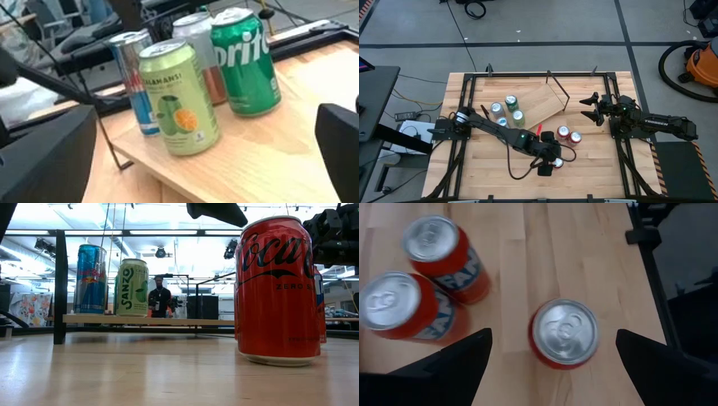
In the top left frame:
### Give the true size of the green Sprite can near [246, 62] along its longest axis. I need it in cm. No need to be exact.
Somewhere around 14 cm.

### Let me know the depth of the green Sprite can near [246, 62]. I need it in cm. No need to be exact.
About 45 cm.

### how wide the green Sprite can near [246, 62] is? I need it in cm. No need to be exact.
It measures about 6 cm.

